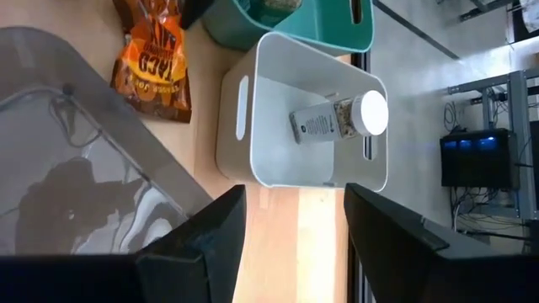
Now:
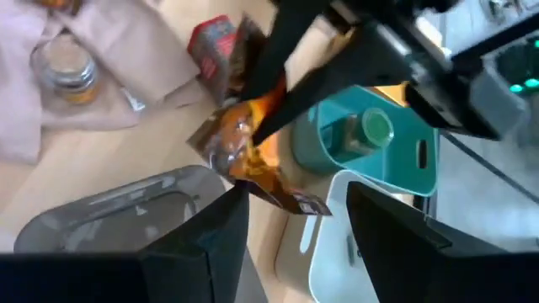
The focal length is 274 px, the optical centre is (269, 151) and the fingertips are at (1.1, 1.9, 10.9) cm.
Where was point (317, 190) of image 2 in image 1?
[242, 66]
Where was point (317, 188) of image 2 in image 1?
[242, 64]
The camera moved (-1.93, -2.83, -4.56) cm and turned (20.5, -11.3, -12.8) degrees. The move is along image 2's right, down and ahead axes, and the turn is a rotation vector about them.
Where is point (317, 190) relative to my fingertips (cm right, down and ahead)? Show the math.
In image 1: (242, 66)
Lens distortion: small
Corrected for the turn = (242, 66) rotated by (-20.5, 11.3, 12.8) degrees = (304, 168)
Shift in y = 168 − 190 = -22 px
Pixels from centre = 168 − 151 = 17 px
Depth = (focal length × move down − pixels from centre × move ahead) / shift = (274 × (-2.83) − 17 × (-4.56)) / (-22) = (-775.42 − (-77.52)) / (-22) = -697.9 / (-22) = 31.7 cm
Right of the camera = (x − centre x) × depth / focal length = (317 − 269) × 31.7 / 274 = 5.6 cm
Down from the camera = (y − centre y) × depth / focal length = (190 − 151) × 31.7 / 274 = 4.5 cm
Offset = (right, down, depth) − fingertips = (5.6, 4.5, 31.7) − (1.1, 1.9, 10.9) = (4.5, 2.6, 20.8) cm
Between the fingers? no
